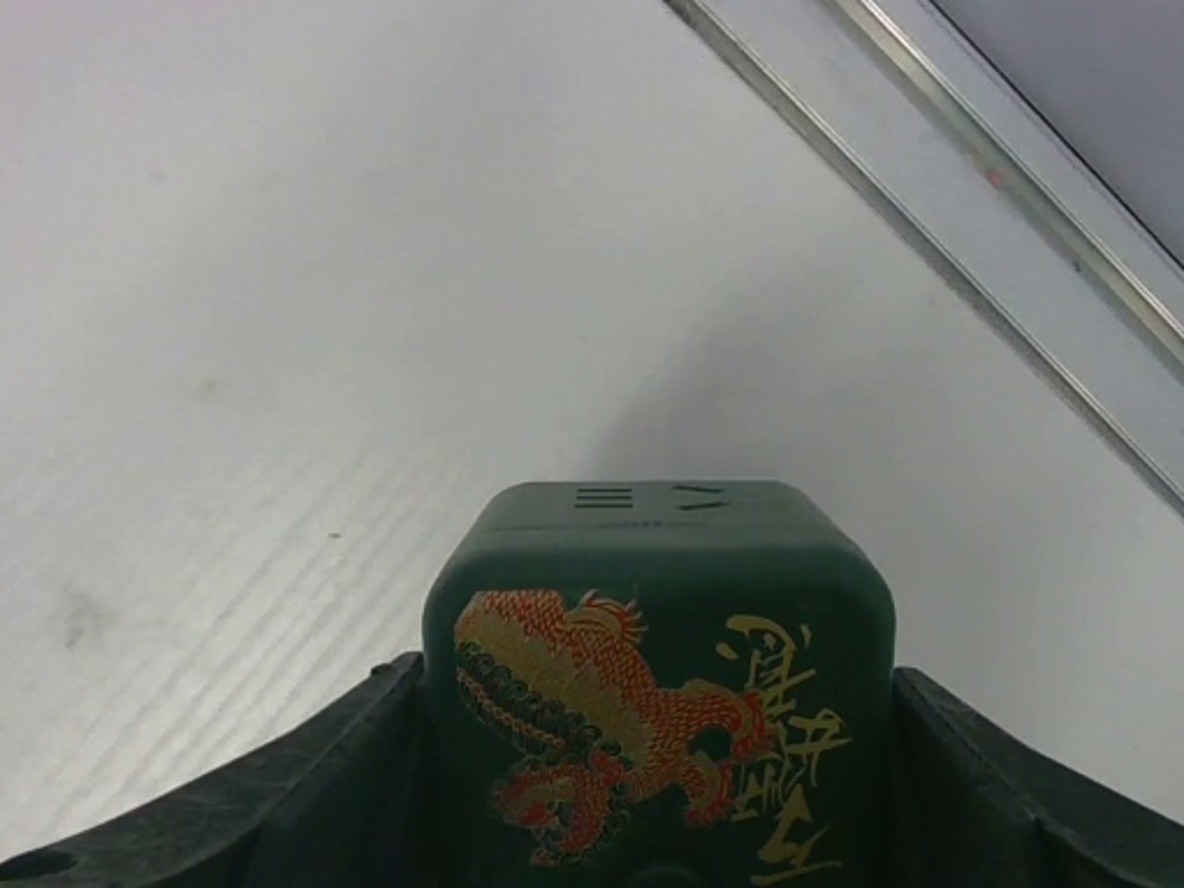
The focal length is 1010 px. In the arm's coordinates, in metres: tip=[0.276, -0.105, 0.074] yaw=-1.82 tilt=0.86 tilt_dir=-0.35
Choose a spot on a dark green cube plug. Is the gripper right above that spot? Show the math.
Dark green cube plug: at (631, 583)
Spot straight below the gripper: (658, 677)
Error right in the image ≈ -0.007 m
Error up in the image ≈ 0.016 m
Image right, in the arm's axes = (cos(yaw), sin(yaw)) = (cos(-1.82), sin(-1.82)) = (-0.247, -0.969)
Image up, in the arm's axes = (-sin(yaw), cos(yaw)) = (0.969, -0.247)
Move = error right · image right + error up · image up = -0.007 · (-0.247, -0.969) + 0.016 · (0.969, -0.247) = (0.017, 0.003) m
New position = tip + move = (0.276, -0.105) + (0.017, 0.003) = (0.293, -0.102) m
Length of the move = √(0.017² + 0.003²) = 0.017 m
Lined up (within 0.02 m)? 0.017 < 0.02, so yes
